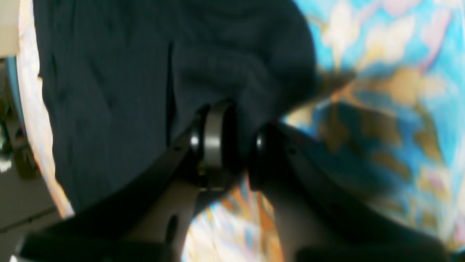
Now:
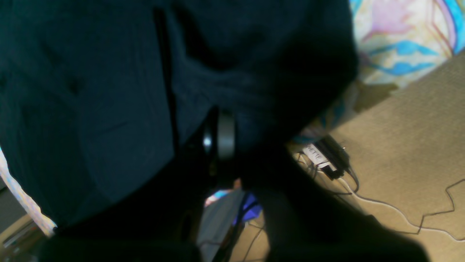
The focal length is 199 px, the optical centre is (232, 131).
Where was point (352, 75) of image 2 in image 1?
moved
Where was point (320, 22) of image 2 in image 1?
moved
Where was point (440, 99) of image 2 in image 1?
out of view
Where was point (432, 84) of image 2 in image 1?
out of view
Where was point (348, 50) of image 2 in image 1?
moved
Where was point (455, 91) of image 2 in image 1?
out of view
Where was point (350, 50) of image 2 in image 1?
moved
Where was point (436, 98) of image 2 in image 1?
out of view
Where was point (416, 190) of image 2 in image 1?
out of view
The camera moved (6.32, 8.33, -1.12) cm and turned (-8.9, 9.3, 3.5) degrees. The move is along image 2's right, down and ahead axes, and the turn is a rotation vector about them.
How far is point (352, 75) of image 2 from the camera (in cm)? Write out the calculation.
Match in image 1: it moved, so can't triangulate
Estimated depth ≈ 8.3 cm
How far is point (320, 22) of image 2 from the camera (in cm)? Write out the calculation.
Match in image 1: it moved, so can't triangulate
Estimated depth ≈ 8.0 cm
